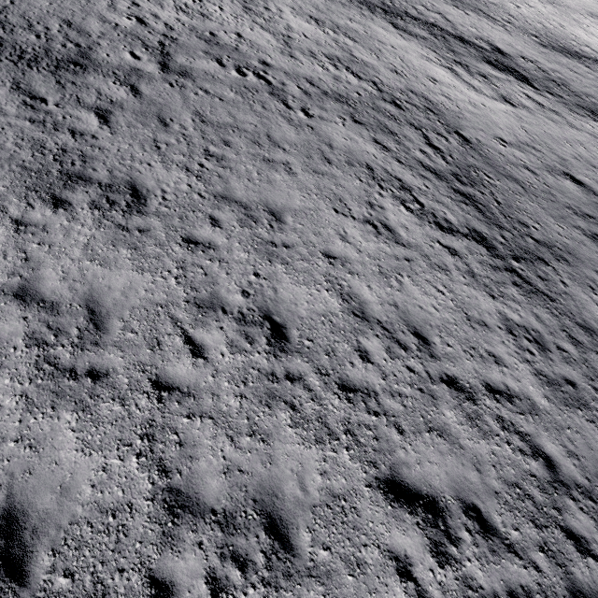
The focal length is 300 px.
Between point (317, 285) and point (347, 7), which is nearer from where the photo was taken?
point (317, 285)

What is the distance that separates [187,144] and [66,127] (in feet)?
12.3

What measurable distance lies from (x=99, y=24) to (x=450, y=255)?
18.6 metres

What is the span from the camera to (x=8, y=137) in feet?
29.7

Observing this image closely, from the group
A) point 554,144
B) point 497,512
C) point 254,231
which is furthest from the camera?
point 554,144

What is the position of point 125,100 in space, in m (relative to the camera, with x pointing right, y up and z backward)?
(-6.53, 7.48, -11.26)

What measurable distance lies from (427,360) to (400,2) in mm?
36519

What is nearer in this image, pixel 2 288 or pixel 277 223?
pixel 2 288

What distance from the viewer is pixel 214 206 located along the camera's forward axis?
9391mm

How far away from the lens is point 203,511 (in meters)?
5.33

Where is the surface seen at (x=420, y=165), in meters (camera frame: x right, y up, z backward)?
(5.42, 5.97, -13.40)

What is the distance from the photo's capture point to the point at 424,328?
8.65 m

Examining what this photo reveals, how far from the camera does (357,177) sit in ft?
39.1

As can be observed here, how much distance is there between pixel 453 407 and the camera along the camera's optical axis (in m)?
7.46

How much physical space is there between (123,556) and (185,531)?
37.1 inches

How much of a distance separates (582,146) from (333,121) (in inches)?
681

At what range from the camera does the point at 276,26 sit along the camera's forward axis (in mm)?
18375

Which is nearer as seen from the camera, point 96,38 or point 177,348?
point 177,348

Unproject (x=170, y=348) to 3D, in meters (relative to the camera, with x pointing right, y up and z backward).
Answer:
(-2.91, -1.11, -6.78)

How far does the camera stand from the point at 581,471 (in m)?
7.23

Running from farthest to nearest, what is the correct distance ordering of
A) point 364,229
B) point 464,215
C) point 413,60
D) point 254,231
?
point 413,60 > point 464,215 > point 364,229 > point 254,231

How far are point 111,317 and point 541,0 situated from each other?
6814 cm

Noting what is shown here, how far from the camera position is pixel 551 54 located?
1203 inches
